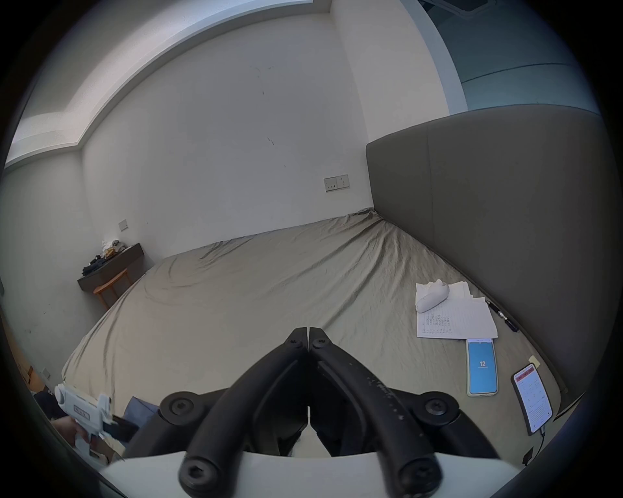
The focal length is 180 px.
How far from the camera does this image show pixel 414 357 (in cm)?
30.9

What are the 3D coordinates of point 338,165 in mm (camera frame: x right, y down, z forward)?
(190, -595, 1217)

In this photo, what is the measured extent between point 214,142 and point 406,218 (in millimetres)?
1375

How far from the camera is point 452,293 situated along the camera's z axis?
42.1 cm

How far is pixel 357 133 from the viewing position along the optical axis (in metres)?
1.121

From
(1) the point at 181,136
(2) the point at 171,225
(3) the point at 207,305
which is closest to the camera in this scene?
(3) the point at 207,305

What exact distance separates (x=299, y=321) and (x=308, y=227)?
0.856m

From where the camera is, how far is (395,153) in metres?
0.732

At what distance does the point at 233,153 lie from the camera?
1.147 metres

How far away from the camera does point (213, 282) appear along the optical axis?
806mm

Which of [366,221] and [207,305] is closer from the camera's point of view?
[207,305]

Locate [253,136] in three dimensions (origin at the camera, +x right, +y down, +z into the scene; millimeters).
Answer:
(-409, -799, 1109)

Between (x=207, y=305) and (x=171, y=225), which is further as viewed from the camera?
(x=171, y=225)

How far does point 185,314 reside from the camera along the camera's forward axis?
59.5 cm

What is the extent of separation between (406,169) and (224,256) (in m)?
1.116

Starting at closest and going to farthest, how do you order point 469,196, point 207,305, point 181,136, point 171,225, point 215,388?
1. point 215,388
2. point 469,196
3. point 207,305
4. point 181,136
5. point 171,225

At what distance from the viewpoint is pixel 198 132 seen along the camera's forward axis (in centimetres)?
104.9

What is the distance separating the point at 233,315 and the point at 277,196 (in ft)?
3.116

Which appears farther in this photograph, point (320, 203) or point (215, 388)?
point (320, 203)

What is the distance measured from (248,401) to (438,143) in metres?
0.679

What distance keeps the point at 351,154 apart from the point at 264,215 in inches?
30.71

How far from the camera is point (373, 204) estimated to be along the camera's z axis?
1.333 meters

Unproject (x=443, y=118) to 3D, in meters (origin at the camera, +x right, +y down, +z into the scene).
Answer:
(0.404, -0.403, 0.371)
